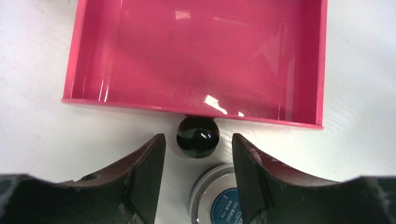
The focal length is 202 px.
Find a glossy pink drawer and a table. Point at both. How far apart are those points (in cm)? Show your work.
Glossy pink drawer: at (196, 56), depth ≈ 17.2 cm
Table: at (37, 126), depth ≈ 15.0 cm
Gap across the image ≈ 13.2 cm
Depth gap = 17.2 − 15.0 = 2.2 cm
Straight-line distance = √(gap across the image² + depth gap²) = √(13.2² + 2.2²) = 13.4 cm
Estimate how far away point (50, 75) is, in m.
0.156
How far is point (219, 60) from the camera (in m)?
0.174
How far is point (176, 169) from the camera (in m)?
0.159
